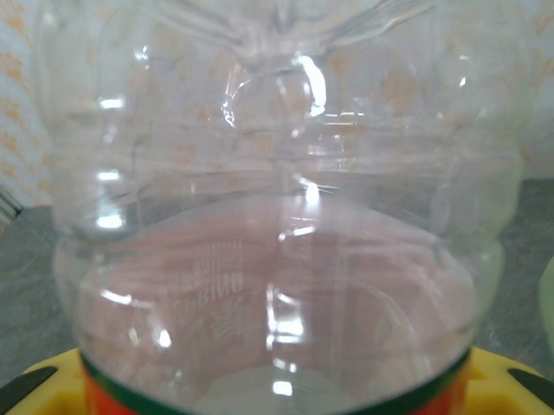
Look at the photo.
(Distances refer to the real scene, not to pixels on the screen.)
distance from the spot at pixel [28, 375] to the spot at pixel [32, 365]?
around 529 millimetres

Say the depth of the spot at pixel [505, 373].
around 62 millimetres

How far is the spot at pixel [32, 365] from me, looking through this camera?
around 458 millimetres

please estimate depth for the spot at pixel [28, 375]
around 61 millimetres

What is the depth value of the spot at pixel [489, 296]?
around 379 millimetres

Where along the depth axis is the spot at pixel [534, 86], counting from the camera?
around 393 millimetres

